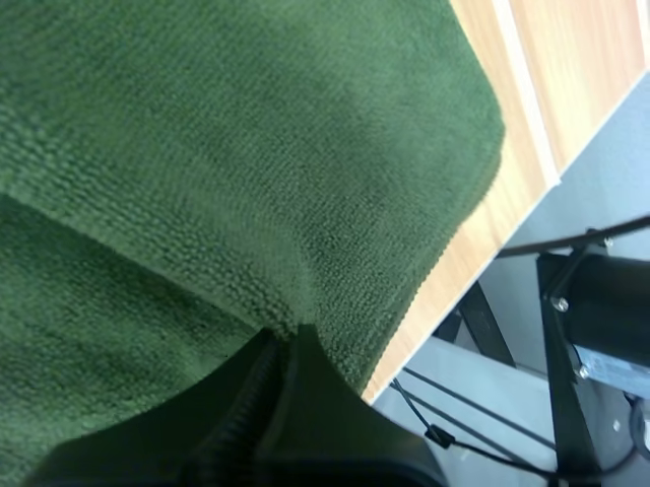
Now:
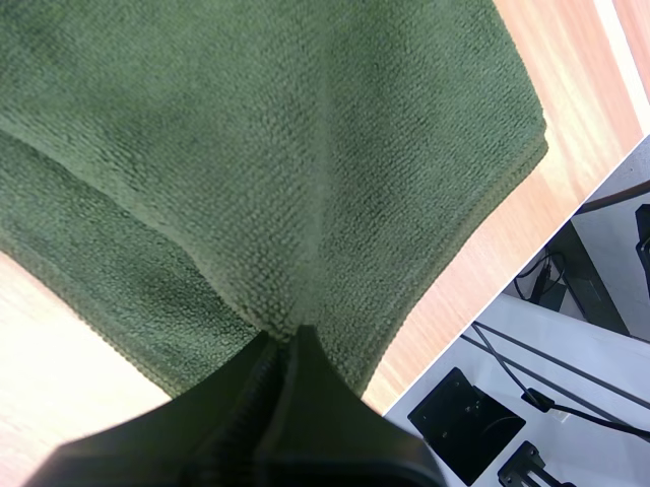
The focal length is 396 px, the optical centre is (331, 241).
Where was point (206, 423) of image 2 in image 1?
on the gripper
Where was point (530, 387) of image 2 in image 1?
[433, 423]
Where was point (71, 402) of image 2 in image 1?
out of view
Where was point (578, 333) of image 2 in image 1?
[476, 367]
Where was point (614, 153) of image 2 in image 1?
[523, 202]
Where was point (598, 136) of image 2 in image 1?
[511, 185]
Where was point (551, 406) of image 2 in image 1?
[452, 442]
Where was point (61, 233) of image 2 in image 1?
out of view
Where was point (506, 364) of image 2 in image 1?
[411, 400]
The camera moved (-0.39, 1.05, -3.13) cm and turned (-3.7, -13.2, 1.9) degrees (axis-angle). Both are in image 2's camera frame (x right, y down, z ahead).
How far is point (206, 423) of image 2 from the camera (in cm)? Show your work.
Same point in image 1: it moves with the camera, so can't triangulate
Depth ≈ 6.1 cm
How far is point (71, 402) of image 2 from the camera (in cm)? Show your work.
Same point in image 1: out of view, so can't triangulate
Depth ≈ 14.4 cm
